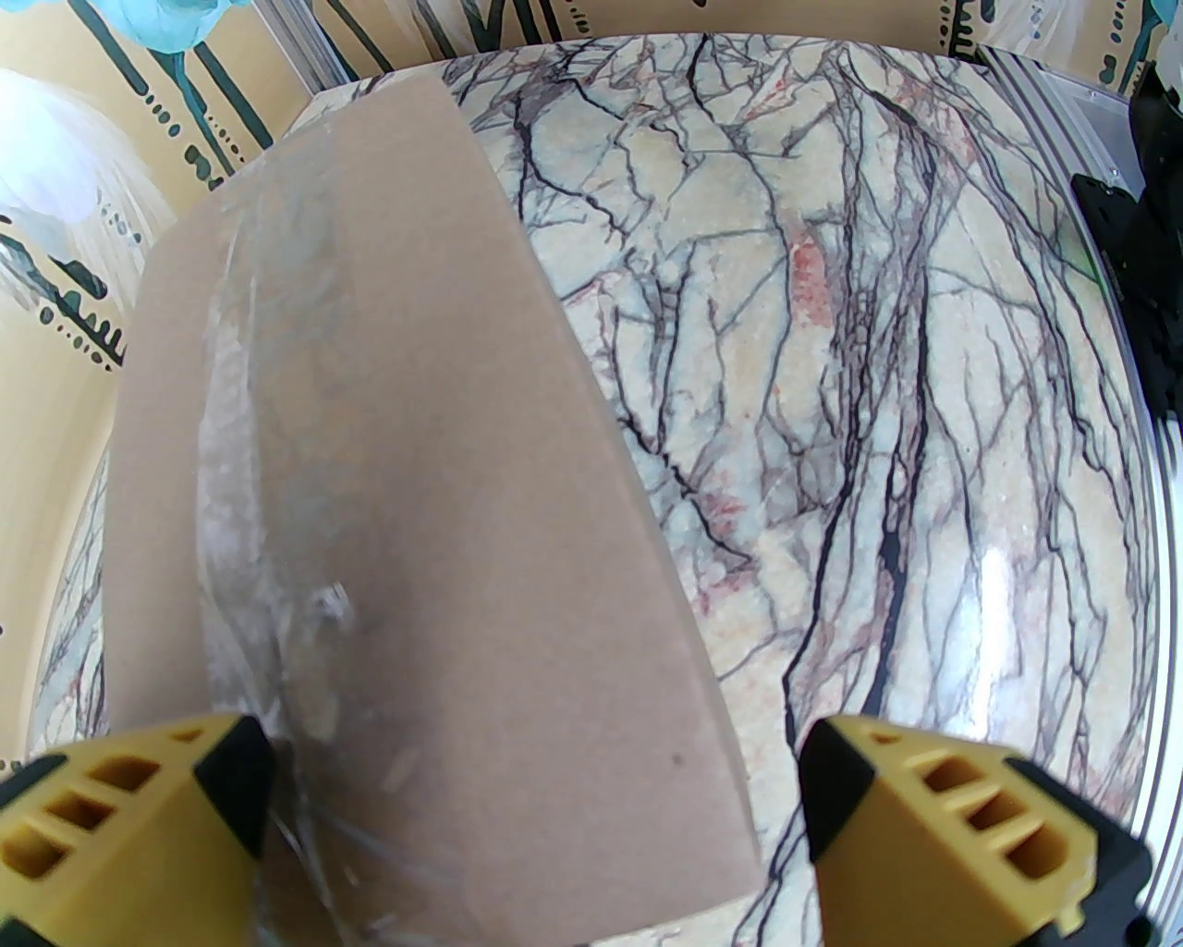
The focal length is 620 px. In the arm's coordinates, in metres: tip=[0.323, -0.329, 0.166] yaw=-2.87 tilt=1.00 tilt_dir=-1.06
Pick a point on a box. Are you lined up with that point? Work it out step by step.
Box: at (444, 554)
Spot straight below the gripper: (504, 739)
Offset right in the picture ≈ -0.005 m
Offset up in the picture ≈ 0.028 m
Picture right, in the arm's axes = (cos(yaw), sin(yaw)) = (cos(-2.87), sin(-2.87)) = (-0.963, -0.268)
Picture up, in the arm's axes = (-sin(yaw), cos(yaw)) = (0.268, -0.963)
Move = offset right × picture right + offset up × picture up = -0.005 × (-0.963, -0.268) + 0.028 × (0.268, -0.963) = (0.012, -0.026) m
New position = tip + move = (0.323, -0.329) + (0.012, -0.026) = (0.335, -0.355) m
Length of the move = √(0.012² + (-0.026)²) = 0.029 m
Lined up (within 0.02 m)? 0.029 ≥ 0.02, so no
